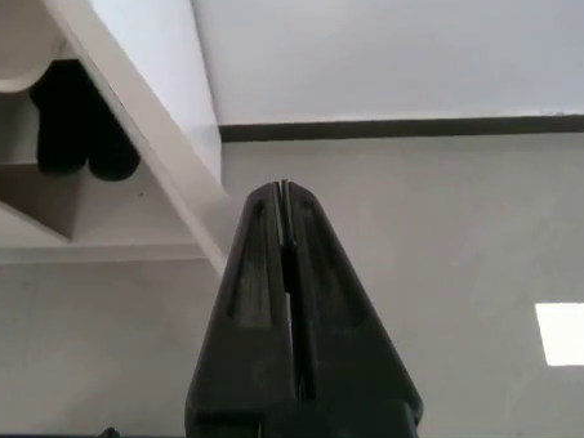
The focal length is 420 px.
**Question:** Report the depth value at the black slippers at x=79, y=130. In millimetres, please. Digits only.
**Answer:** 601

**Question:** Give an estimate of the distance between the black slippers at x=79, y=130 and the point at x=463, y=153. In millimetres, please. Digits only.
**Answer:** 871

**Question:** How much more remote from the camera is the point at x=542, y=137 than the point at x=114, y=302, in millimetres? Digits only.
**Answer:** 163

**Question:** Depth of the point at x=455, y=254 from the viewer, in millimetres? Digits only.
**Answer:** 1013

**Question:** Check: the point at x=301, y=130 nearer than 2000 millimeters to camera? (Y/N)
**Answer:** Y.

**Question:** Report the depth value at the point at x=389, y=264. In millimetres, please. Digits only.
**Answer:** 997

